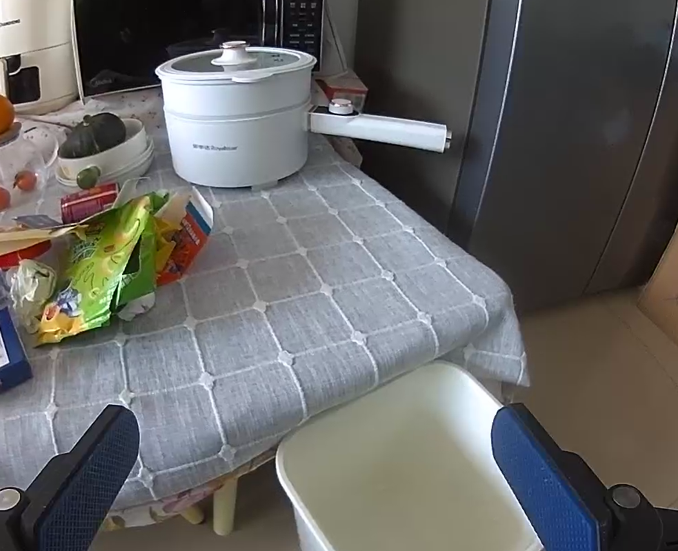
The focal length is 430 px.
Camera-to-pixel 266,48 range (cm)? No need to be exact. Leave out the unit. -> 63
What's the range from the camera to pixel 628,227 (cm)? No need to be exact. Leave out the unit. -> 80
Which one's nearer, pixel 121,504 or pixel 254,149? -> pixel 121,504
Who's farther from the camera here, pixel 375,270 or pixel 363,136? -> pixel 363,136
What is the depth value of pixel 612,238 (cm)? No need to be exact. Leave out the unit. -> 80
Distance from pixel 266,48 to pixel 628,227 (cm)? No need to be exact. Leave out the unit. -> 84
